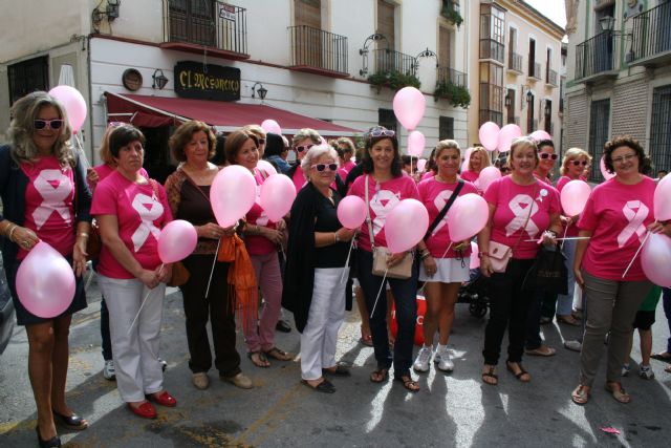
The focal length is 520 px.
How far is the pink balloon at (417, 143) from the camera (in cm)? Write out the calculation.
Edge pixels: (416, 130), (416, 157)
Physical size ~ 28.0 cm
Size in the image = 157 - 130 = 27 px
Distance = focal length * physical size / size in the image = 520 * 28.0 / 27 = 539.3 cm
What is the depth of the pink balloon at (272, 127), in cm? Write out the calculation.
Edge pixels: (260, 125), (281, 128)
Physical size ~ 28.1 cm
Size in the image = sqrt((281 - 260)**2 + (128 - 125)**2) = 21 px
Distance = focal length * physical size / size in the image = 520 * 28.1 / 21 = 695.8 cm
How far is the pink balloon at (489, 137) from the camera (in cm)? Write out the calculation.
Edge pixels: (489, 121), (489, 150)
Physical size ~ 35.2 cm
Size in the image = 150 - 121 = 29 px
Distance = focal length * physical size / size in the image = 520 * 35.2 / 29 = 631.2 cm
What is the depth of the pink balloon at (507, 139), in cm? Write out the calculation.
Edge pixels: (518, 126), (498, 149)
Physical size ~ 37.6 cm
Size in the image = sqrt((518 - 498)**2 + (149 - 126)**2) = 30 px
Distance = focal length * physical size / size in the image = 520 * 37.6 / 30 = 651.7 cm
